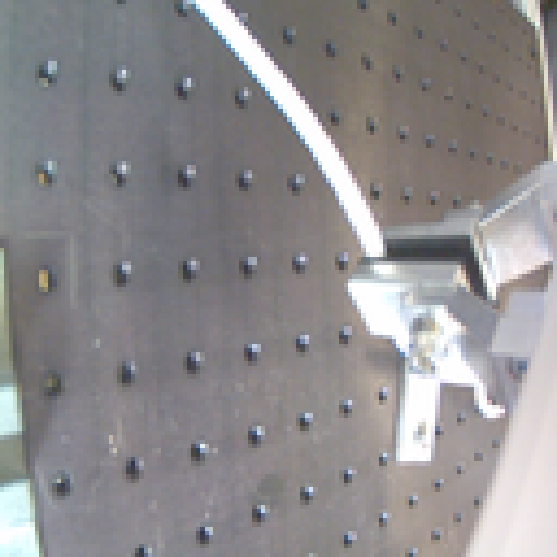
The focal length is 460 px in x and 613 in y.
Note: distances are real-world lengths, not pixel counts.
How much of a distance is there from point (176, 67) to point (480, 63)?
231 mm

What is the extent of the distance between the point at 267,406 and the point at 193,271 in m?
0.051

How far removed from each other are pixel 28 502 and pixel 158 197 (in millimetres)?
87

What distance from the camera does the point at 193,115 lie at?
163 mm

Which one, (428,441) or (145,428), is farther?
(428,441)

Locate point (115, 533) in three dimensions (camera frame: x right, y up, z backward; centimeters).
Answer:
(-5.4, -6.4, -14.3)

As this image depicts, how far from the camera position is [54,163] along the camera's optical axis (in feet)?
0.438

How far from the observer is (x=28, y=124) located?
12.8cm

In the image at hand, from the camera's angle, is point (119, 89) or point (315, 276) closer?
point (119, 89)

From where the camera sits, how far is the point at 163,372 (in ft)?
0.509

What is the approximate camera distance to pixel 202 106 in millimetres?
165

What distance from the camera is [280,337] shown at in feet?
0.607

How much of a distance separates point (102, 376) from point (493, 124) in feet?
0.936

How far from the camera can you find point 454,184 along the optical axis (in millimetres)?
264

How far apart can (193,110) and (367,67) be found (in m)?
0.103

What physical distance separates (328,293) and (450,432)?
11.9 centimetres

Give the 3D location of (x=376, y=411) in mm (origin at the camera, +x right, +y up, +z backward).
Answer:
(49, -47, -219)

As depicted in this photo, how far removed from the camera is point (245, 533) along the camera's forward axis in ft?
0.569

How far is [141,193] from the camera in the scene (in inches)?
5.95

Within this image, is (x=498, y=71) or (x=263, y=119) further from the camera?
(x=498, y=71)

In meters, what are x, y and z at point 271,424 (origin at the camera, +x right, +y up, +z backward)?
(-0.002, -0.043, -0.182)

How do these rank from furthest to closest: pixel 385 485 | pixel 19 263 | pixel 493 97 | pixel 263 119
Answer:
pixel 493 97, pixel 385 485, pixel 263 119, pixel 19 263

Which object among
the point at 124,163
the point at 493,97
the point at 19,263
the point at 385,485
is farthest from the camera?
the point at 493,97
